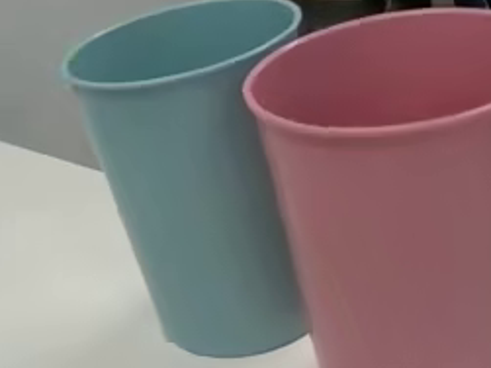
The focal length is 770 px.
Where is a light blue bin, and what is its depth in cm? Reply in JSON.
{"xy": [200, 181], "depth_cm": 48.6}
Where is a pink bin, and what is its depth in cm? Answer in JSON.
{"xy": [415, 237], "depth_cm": 36.7}
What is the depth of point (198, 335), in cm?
56.5
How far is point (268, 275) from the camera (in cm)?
53.5
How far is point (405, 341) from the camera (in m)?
0.406
